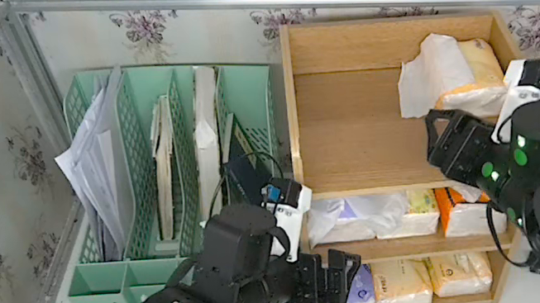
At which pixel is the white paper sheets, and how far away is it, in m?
(108, 197), 0.911 m
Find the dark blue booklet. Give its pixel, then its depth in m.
(248, 184), 1.034 m
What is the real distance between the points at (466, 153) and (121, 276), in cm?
61.5
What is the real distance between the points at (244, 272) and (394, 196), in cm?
32.3
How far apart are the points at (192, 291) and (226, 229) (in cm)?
7.7
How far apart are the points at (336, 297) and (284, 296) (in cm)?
5.9
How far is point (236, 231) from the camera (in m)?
0.568
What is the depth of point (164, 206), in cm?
105.1
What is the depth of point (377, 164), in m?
0.789
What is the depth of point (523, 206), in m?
0.557
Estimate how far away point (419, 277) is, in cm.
98.5
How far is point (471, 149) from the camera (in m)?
0.620
